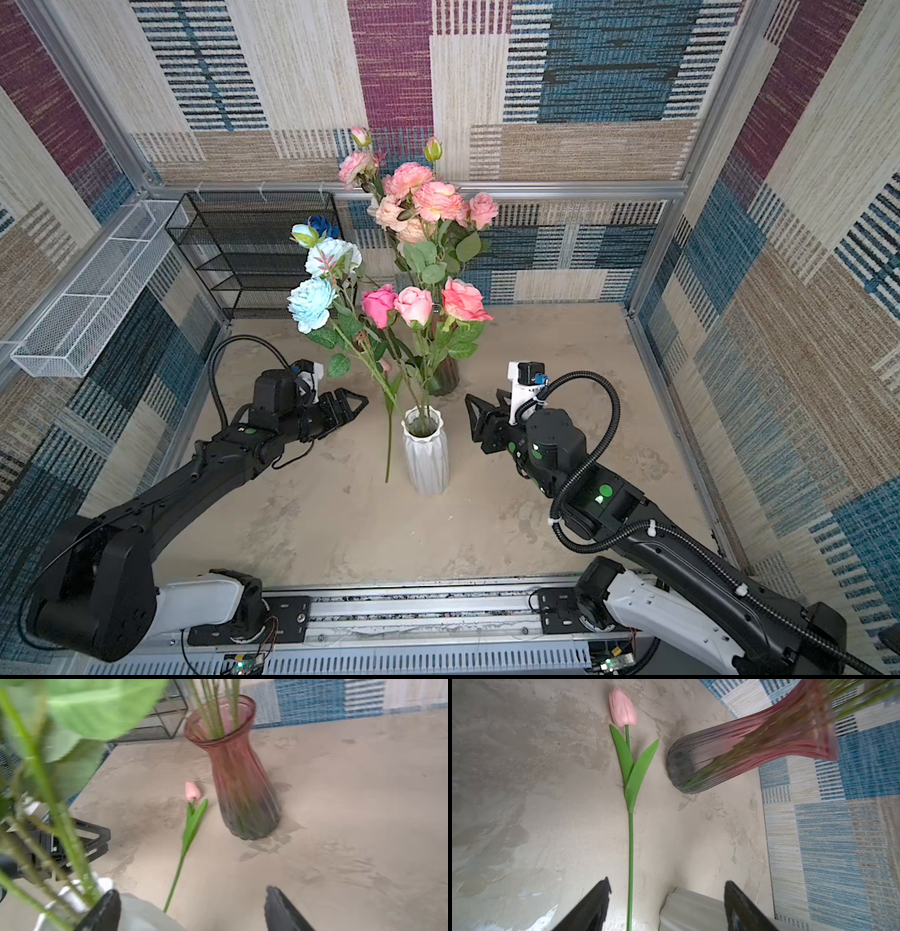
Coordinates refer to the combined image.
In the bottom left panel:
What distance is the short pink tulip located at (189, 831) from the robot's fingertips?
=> I'd put it at 389 mm.
